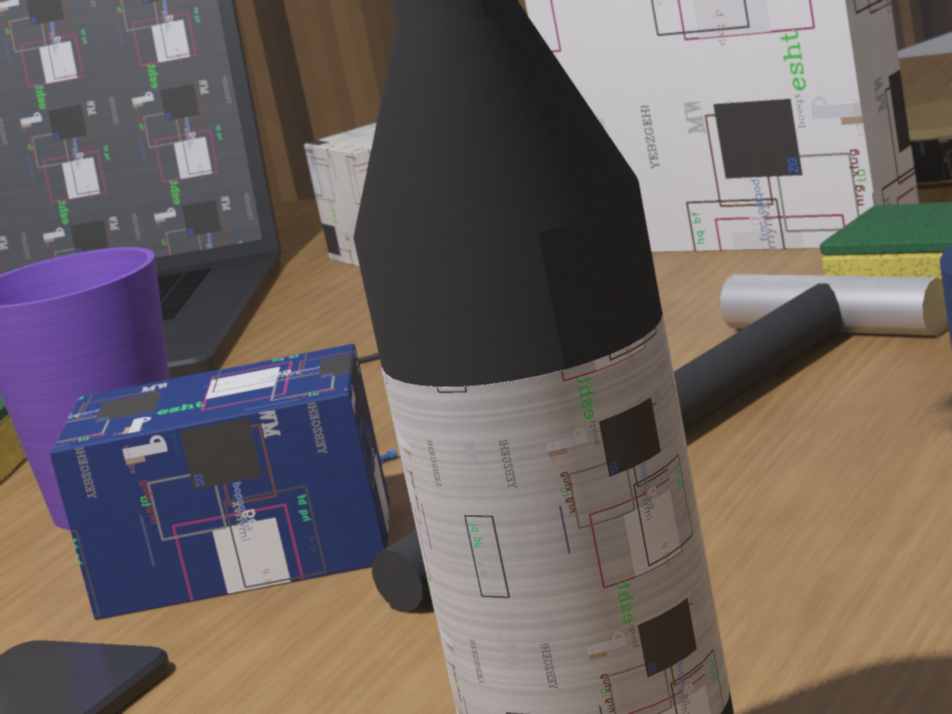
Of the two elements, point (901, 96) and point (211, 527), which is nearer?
point (211, 527)

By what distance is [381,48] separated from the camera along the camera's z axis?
4.730 meters

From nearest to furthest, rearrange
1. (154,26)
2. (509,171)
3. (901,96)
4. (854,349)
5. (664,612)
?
(509,171) < (664,612) < (854,349) < (901,96) < (154,26)

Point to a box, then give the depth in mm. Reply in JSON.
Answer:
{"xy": [223, 482], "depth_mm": 832}

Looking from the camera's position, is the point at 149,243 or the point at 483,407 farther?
the point at 149,243

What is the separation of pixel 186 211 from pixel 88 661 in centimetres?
62.1

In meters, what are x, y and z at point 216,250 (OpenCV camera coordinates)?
(-0.167, -0.068, 1.373)

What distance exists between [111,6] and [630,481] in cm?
89.6

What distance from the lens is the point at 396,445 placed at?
3.226 ft

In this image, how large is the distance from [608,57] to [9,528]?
1.433ft

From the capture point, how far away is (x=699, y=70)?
3.828 ft

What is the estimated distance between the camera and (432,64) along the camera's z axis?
20.86 inches

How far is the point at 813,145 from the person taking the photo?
1143 mm

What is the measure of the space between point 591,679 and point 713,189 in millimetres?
664

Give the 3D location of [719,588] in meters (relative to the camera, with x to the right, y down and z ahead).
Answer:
(0.086, 0.082, 0.760)

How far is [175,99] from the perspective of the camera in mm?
1364

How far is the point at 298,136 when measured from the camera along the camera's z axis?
463.6cm

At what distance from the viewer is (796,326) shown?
0.971 m
